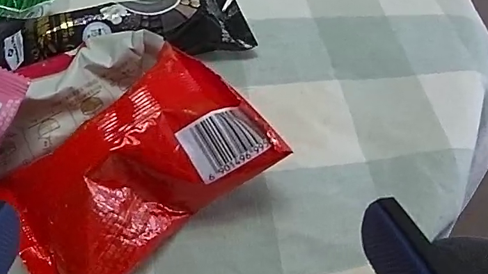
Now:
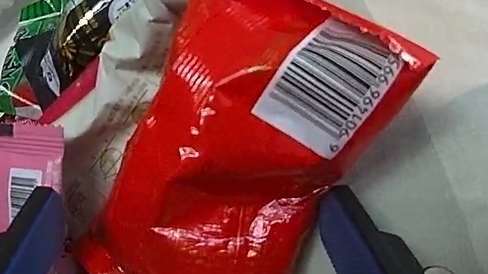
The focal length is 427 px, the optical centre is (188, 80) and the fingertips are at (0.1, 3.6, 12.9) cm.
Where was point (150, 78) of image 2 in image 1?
[105, 84]
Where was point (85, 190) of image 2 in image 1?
[17, 142]
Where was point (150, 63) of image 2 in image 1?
[110, 75]
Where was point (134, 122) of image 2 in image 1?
[82, 108]
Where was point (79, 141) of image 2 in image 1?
[34, 102]
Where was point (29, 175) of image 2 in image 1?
out of view
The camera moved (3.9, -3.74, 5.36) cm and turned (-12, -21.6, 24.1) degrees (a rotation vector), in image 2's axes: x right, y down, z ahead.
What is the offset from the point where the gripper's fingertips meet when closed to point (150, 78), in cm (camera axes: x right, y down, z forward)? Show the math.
Same point in image 1: (105, 84)
Lens distortion: small
Without the rotation = (105, 84) rotated by (12, 21.6, -24.1) degrees = (254, -5)
Disparity in x = 254 - 150 = 104 px
Pixels from centre = 254 - 188 = 66 px
Depth = (focal length × move right - pixels from centre × move ahead) / disparity = (427 × 3.9 - 66 × 5.36) / 104 = (1665.3 - 353.76) / 104 = 1311.54 / 104 = 12.6 cm
Right of the camera = (x - centre x) × depth / focal length = (150 - 188) × 12.6 / 427 = -1.1 cm
Down from the camera = (y - centre y) × depth / focal length = (78 - 80) × 12.6 / 427 = -0.1 cm
From the fingertips = (right, down, depth) - fingertips = (-1.1, -0.1, 12.6) - (0.1, 3.6, 12.9) = (-1.2, -3.7, -0.3) cm
Between the fingers? no
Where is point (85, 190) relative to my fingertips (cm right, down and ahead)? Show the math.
Same point in image 1: (17, 142)
Lens distortion: noticeable, but triangulation still works here
Without the rotation = (17, 142) rotated by (12, 21.6, -24.1) degrees = (202, 80)
Disparity in x = 202 - 85 = 117 px
Pixels from centre = 202 - 188 = 14 px
Depth = (focal length × move right - pixels from centre × move ahead) / disparity = (427 × 3.9 - 14 × 5.36) / 117 = (1665.3 - 75.04) / 117 = 1590.26 / 117 = 13.6 cm
Right of the camera ≈ -3.4 cm
Down from the camera ≈ 3.7 cm
From the fingertips = (right, down, depth) - fingertips = (-3.4, 3.7, 13.6) - (0.1, 3.6, 12.9) = (-3.5, 0.1, 0.7) cm
Between the fingers? maybe
